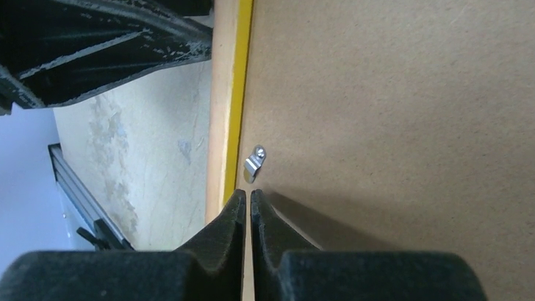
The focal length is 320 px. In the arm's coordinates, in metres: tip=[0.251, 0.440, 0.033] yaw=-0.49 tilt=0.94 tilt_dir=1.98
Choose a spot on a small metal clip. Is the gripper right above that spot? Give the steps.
Small metal clip: at (255, 161)
Where the gripper would land: (268, 187)
Offset right in the picture ≈ -0.007 m
Offset up in the picture ≈ 0.013 m
Picture right, in the arm's axes = (cos(yaw), sin(yaw)) = (cos(-0.49), sin(-0.49)) = (0.882, -0.471)
Picture up, in the arm's axes = (-sin(yaw), cos(yaw)) = (0.471, 0.882)
Move = offset right * picture right + offset up * picture up = -0.007 * (0.882, -0.471) + 0.013 * (0.471, 0.882) = (0.000, 0.015) m
New position = tip + move = (0.251, 0.440) + (0.000, 0.015) = (0.251, 0.455) m
Length of the move = sqrt(0.000^2 + 0.015^2) = 0.015 m
Lined up (within 0.02 m)? 0.015 < 0.02, so yes
